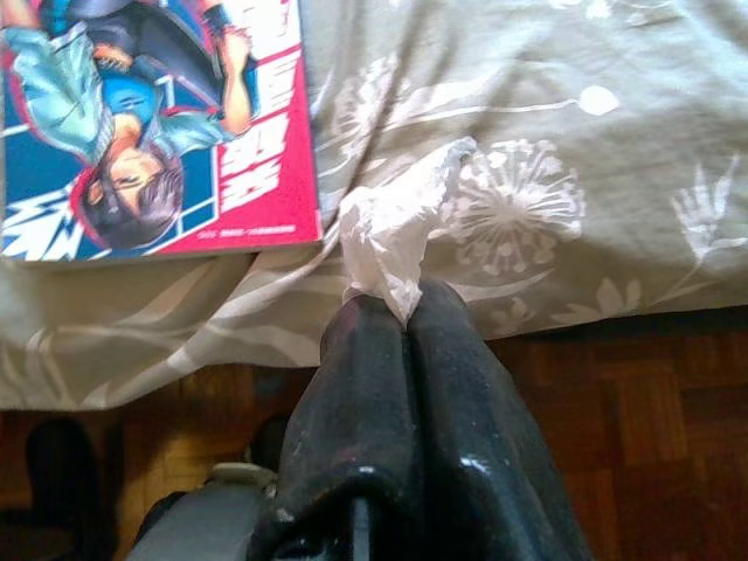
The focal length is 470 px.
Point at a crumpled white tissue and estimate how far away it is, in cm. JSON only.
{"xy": [392, 235], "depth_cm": 8.6}
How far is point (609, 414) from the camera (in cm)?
78.4
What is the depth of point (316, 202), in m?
0.241
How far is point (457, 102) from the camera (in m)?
0.262
